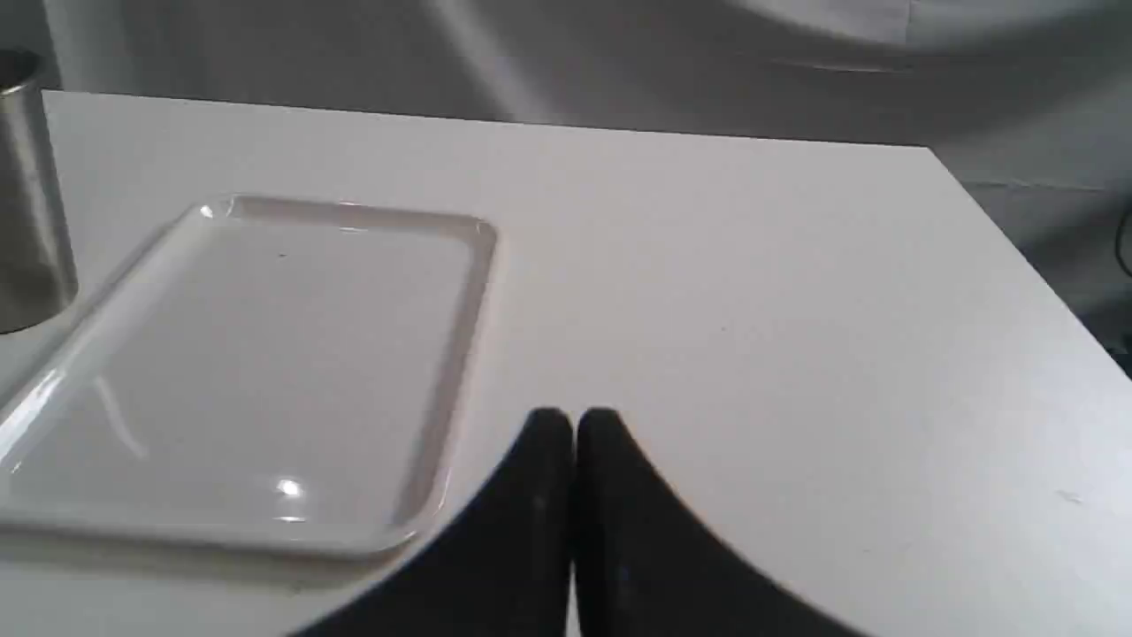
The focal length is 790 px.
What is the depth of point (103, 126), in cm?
58.3
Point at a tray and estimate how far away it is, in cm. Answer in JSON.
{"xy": [256, 371], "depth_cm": 38.3}
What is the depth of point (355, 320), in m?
0.425
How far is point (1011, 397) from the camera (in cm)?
43.1
